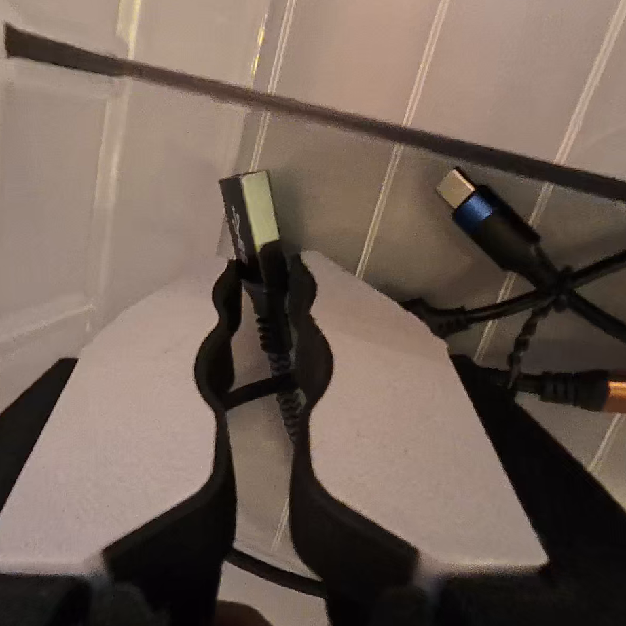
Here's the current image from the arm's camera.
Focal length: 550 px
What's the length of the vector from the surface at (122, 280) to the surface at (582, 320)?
About 4.3 in apart.
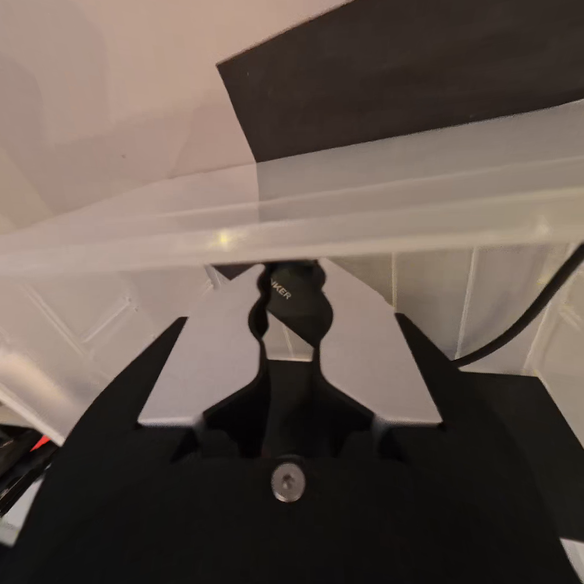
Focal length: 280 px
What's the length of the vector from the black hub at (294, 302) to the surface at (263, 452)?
About 3.2 in apart.
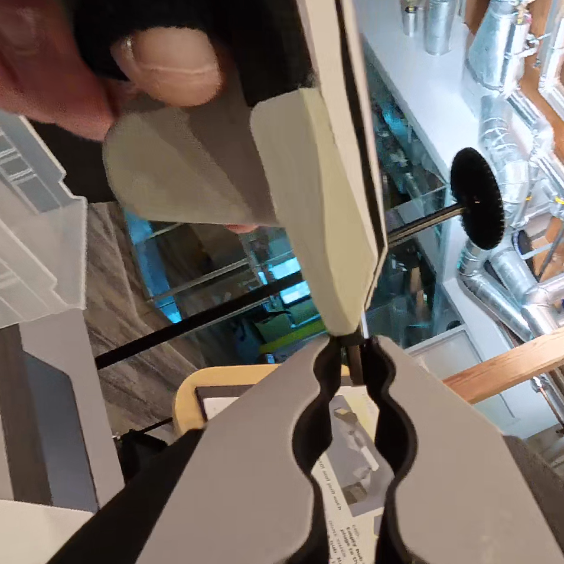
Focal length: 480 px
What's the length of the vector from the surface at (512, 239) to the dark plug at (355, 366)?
About 156.8 in apart.
